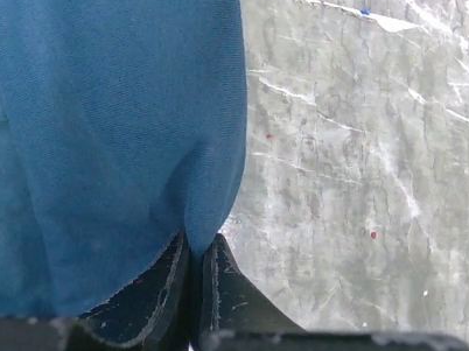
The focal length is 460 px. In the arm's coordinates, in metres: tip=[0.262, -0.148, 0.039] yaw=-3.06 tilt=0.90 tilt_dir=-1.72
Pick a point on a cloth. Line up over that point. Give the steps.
Cloth: at (47, 58)
Where the gripper would land: (182, 232)
Error right in the image ≈ -0.049 m
Error up in the image ≈ 0.059 m
Image right, in the arm's axes = (cos(yaw), sin(yaw)) = (cos(-3.06), sin(-3.06)) = (-0.997, -0.082)
Image up, in the arm's axes = (-sin(yaw), cos(yaw)) = (0.082, -0.997)
Move = error right * image right + error up * image up = -0.049 * (-0.997, -0.082) + 0.059 * (0.082, -0.997) = (0.054, -0.055) m
Target = tip + move = (0.262, -0.148) + (0.054, -0.055) = (0.316, -0.203) m
Distance to move = sqrt(0.054^2 + (-0.055)^2) = 0.077 m
Already lined up (within 0.02 m)? 0.077 >= 0.02, so no
